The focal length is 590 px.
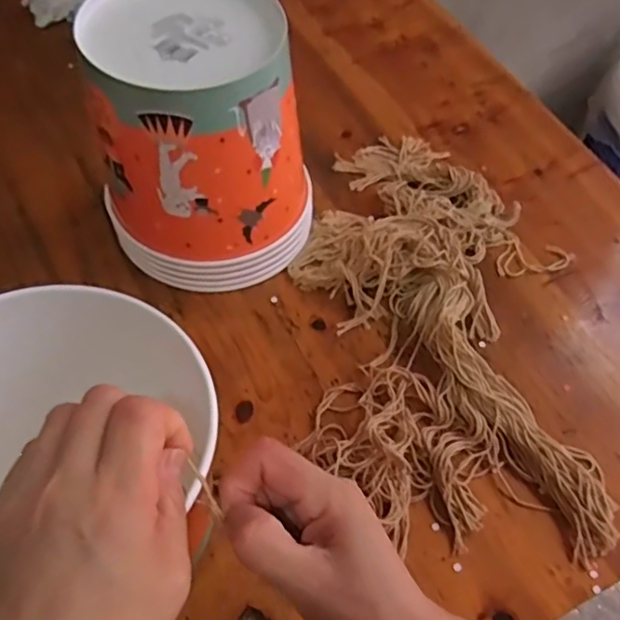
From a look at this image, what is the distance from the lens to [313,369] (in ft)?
1.48

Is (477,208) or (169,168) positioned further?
(477,208)

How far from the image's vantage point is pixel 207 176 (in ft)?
1.36

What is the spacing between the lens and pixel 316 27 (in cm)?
70.7

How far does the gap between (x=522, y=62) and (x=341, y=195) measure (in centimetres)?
83.5

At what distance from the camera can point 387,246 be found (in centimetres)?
47.6

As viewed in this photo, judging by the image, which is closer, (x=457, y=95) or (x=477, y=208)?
(x=477, y=208)

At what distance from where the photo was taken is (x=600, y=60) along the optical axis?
4.350 ft

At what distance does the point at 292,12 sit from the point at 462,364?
1.591 feet

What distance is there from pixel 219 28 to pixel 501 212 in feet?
0.91

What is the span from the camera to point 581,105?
53.76 inches

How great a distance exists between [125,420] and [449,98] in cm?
52.7

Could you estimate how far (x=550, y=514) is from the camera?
381mm

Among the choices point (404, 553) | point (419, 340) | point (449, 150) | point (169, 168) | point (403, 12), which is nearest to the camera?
point (404, 553)

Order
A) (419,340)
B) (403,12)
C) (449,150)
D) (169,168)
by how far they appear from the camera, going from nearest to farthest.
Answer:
(169,168), (419,340), (449,150), (403,12)

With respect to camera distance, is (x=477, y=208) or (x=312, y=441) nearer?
(x=312, y=441)

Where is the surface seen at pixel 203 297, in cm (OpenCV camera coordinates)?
(-8.5, -0.7, 49.1)

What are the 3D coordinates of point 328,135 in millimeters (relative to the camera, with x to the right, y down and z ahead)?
(20, -165, 605)

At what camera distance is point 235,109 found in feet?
1.28

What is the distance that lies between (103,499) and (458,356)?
292 millimetres

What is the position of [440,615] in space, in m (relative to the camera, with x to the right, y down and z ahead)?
(0.064, 0.149, 0.266)

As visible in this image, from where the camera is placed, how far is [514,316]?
1.569 feet

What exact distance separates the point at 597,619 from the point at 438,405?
2.640 ft
